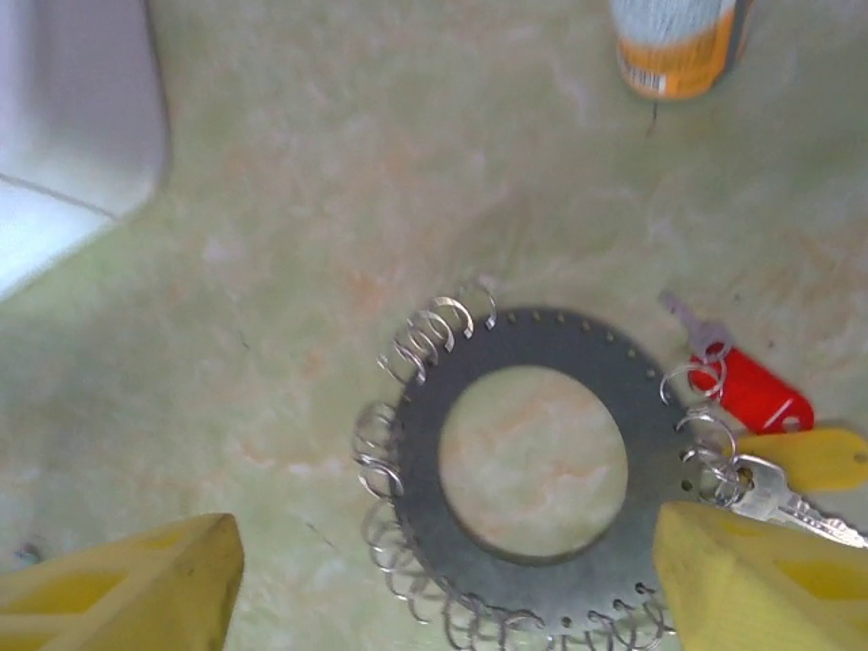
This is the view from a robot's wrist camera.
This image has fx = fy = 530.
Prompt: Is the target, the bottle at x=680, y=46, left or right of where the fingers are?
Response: Right.

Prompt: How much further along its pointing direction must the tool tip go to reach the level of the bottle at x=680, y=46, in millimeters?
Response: ~155 millimeters.

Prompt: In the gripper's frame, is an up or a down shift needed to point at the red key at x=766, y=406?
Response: Down.

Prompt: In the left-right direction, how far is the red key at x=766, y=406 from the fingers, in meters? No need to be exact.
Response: Right 0.13 meters.

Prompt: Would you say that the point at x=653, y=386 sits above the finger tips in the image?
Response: Yes.

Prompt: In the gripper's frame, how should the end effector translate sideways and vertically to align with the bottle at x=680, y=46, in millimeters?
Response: Right 90 millimeters, up 85 millimeters.

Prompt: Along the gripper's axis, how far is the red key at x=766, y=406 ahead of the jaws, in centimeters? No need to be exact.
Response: ~10 centimeters.

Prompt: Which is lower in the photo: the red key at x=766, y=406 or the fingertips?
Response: The fingertips.

